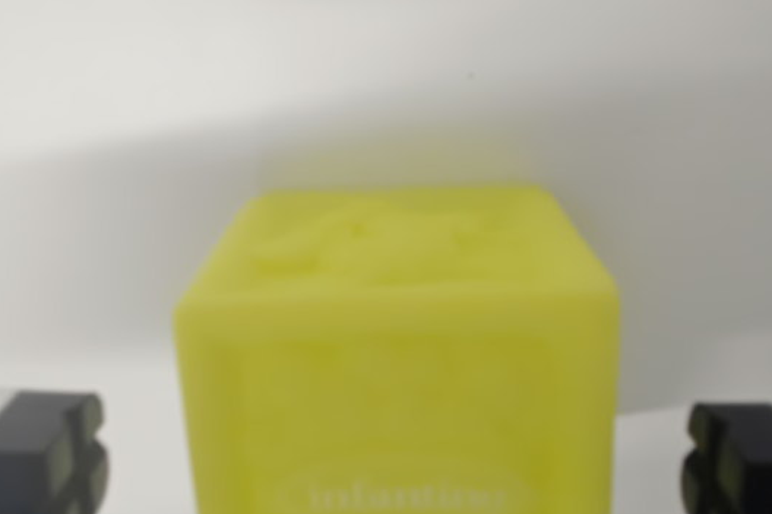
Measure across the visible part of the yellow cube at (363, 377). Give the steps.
True size ≈ 5.5 cm
Opposite edges: (180, 377), (617, 377)
Size in pixels = 617 − 180 = 437 px
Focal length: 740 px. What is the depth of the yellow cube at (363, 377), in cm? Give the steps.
Distance from the camera = focal length × true size / size in pixels = 740 × 5.5 / 437 = 9.3 cm
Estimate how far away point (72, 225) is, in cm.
14.0
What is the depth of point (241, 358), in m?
0.091
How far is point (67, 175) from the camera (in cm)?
13.8
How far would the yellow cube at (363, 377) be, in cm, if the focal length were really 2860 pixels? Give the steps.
Distance from the camera = focal length × true size / size in pixels = 2860 × 5.5 / 437 = 36.0 cm
